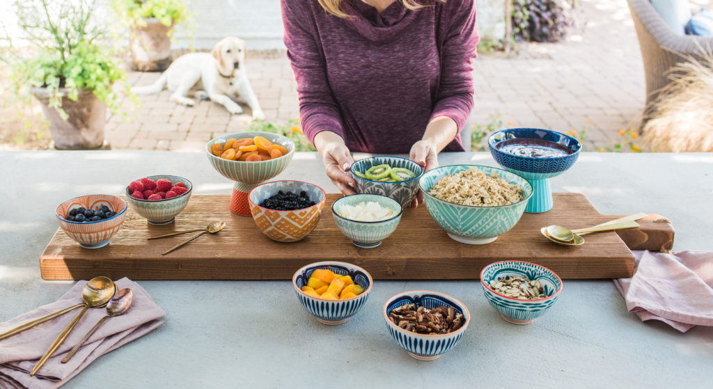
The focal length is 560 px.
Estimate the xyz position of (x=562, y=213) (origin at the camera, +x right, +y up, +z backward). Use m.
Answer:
(0.58, -0.05, -1.58)

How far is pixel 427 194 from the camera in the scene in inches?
53.2

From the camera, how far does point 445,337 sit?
1021mm

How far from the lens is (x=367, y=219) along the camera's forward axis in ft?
4.40

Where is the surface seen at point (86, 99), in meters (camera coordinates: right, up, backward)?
(-1.89, 0.67, -3.88)

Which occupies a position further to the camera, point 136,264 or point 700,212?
point 700,212

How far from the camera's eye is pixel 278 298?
50.4 inches

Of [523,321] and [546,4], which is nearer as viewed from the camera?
[523,321]

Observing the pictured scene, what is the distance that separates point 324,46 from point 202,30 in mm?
5591

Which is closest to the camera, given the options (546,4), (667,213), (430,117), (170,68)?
(667,213)

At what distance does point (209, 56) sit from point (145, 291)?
4341 mm

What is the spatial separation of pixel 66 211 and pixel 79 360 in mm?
452

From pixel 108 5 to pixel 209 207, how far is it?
4648mm

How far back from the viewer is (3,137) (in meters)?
4.50

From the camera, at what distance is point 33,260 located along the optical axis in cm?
142

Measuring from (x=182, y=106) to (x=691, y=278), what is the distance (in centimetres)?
478

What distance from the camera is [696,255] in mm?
1372

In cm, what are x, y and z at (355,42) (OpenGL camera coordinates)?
(0, 54, -199)

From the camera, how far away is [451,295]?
130 cm

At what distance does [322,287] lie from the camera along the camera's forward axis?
117cm

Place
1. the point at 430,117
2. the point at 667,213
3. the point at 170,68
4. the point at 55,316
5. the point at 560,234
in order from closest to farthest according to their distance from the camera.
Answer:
1. the point at 55,316
2. the point at 560,234
3. the point at 667,213
4. the point at 430,117
5. the point at 170,68

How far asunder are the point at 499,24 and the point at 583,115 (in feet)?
8.47

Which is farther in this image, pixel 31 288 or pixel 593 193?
pixel 593 193
